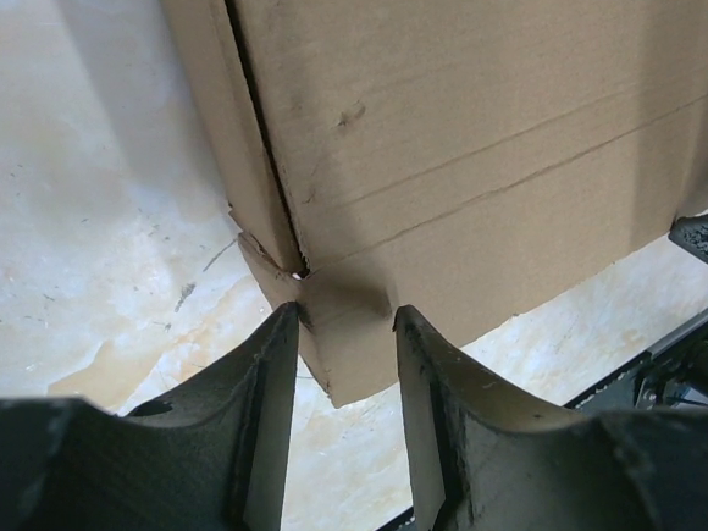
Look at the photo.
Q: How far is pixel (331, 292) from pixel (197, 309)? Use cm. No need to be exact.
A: 9 cm
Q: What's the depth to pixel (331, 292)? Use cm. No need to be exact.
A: 14 cm
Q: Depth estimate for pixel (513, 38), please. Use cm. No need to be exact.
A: 13 cm
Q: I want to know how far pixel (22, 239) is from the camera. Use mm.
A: 155 mm
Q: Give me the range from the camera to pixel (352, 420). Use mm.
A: 293 mm
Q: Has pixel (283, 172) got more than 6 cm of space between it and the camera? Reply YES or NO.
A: YES
